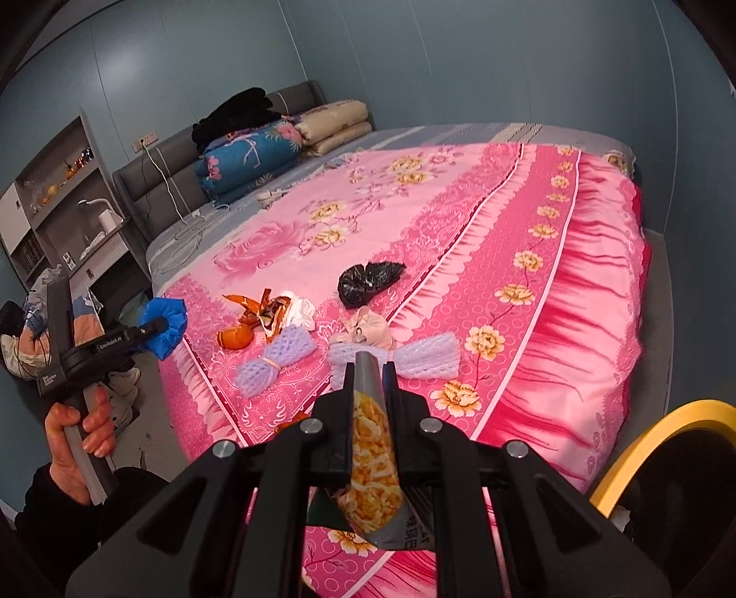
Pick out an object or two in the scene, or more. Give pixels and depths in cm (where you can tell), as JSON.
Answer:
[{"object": "shiny snack packet", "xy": [375, 456]}, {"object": "white tissue", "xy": [301, 311], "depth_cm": 43.0}, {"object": "crumpled black bag", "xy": [368, 283], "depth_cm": 44.0}, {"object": "orange wrapper", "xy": [265, 308], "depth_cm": 44.6}]

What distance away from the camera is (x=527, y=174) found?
1.981ft

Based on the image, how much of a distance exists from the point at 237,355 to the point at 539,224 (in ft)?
1.918

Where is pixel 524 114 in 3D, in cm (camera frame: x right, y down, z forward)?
(84.9, -102.0, 114.6)

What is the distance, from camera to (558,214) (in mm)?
453

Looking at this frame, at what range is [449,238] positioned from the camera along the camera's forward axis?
1.655 ft

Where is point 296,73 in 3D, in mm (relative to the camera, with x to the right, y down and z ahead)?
(-661, -2030, 1879)

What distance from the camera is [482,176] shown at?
659 mm

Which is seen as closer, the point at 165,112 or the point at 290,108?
the point at 165,112

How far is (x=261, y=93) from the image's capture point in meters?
1.307

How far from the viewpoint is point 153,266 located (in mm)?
1081

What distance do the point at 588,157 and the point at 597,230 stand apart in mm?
361

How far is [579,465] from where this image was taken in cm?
17.7

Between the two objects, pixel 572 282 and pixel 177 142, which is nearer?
pixel 572 282

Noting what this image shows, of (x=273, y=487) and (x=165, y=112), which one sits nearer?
(x=273, y=487)

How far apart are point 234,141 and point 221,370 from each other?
1.432m

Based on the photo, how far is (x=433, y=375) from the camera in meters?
0.292

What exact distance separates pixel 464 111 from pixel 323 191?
1157 mm
